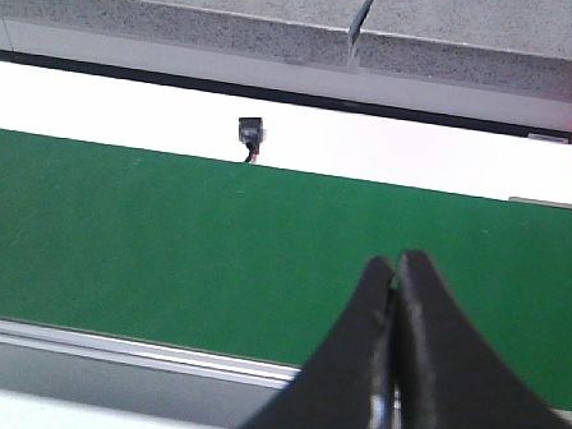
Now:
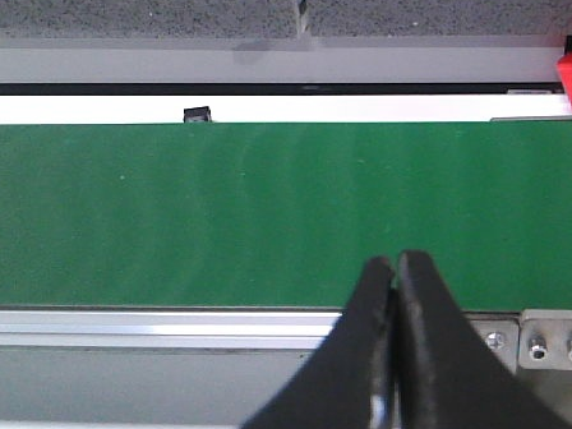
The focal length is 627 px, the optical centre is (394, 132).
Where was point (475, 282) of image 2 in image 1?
hidden
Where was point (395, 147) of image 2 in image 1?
[425, 217]
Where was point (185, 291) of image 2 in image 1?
[253, 342]
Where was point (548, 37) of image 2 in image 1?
out of view
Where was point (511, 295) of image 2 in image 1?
hidden
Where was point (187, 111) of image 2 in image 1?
[241, 121]
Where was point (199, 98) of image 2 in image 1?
[252, 103]
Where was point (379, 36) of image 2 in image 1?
[421, 75]
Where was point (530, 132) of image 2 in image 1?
[541, 218]
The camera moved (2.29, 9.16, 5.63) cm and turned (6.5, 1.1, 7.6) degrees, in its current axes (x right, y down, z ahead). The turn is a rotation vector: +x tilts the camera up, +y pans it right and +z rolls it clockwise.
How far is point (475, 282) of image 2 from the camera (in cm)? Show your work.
Same point in image 1: hidden, so can't triangulate
Depth by eye ≈ 25.7 cm
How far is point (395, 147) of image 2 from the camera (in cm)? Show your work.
Same point in image 1: (425, 217)
Lens distortion: small
With the camera's turn undone = (425, 217) rotated by (-6.5, -1.1, -7.6) degrees = (429, 286)
Shift in y = 286 - 147 = 139 px
Pixels from centre = 286 - 132 = 154 px
Depth = (focal length · move down - pixels from centre · move ahead) / shift = (627 · 9.16 - 154 · 5.63) / 139 = (5743.32 - 867.02) / 139 = 4876.3 / 139 = 35.1 cm
